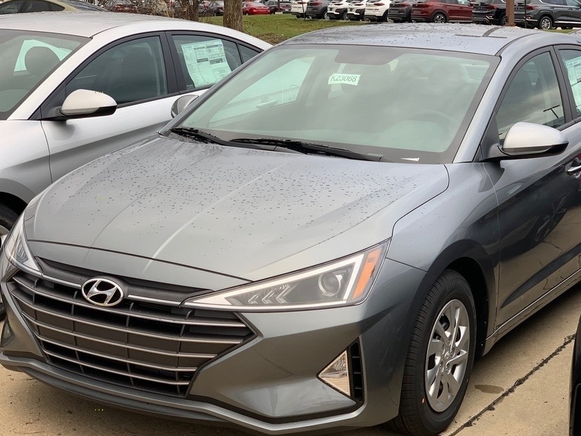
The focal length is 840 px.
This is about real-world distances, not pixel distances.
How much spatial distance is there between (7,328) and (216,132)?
140 cm

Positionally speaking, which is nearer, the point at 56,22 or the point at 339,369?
the point at 339,369

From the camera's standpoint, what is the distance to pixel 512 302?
12.6 ft

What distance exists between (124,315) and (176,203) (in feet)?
1.87

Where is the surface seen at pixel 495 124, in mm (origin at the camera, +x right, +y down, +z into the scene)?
(942, -430, 3829)

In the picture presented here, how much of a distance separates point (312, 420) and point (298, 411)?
0.21 ft

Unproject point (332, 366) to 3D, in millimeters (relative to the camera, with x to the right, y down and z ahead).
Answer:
(144, 510, 2872)

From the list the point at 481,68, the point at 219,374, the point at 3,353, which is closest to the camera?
the point at 219,374

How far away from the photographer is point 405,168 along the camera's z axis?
354cm

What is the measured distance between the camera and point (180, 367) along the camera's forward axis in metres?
2.90

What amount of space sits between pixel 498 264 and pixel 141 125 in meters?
2.68

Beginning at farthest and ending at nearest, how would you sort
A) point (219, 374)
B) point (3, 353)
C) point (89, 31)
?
point (89, 31), point (3, 353), point (219, 374)

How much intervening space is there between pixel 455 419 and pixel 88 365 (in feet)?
5.08

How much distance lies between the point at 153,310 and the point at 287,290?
47cm

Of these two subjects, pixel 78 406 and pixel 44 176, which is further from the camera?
pixel 44 176

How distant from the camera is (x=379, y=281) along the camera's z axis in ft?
9.58

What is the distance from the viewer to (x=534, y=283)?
4016 millimetres

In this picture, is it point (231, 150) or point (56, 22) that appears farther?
point (56, 22)

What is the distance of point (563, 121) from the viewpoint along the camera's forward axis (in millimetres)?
4414

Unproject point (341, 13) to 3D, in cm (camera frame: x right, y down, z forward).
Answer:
(271, -1081, 4436)

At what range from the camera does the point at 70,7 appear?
17.0 m

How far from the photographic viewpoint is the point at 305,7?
171ft

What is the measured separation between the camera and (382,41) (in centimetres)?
441
